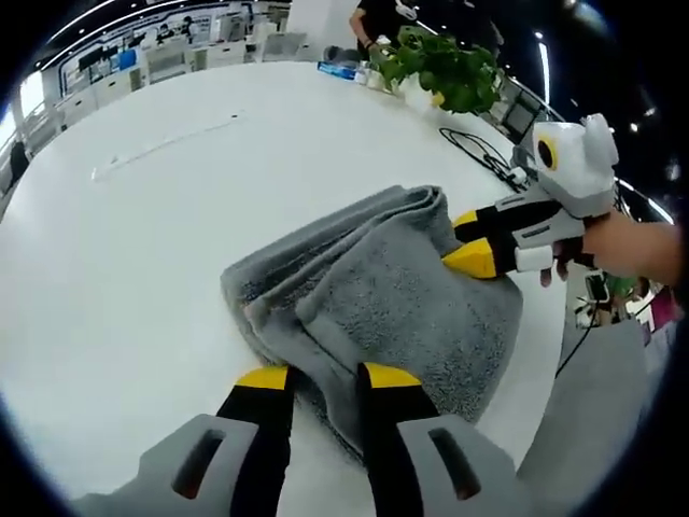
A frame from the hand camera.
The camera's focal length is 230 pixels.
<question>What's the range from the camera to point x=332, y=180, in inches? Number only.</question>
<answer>9.2</answer>
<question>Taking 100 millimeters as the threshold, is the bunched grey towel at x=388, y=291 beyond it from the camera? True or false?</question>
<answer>True</answer>
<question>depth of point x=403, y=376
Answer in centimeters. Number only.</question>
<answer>8.8</answer>
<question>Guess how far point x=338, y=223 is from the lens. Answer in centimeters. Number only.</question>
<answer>15.2</answer>
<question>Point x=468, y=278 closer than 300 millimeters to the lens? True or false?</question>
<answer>True</answer>
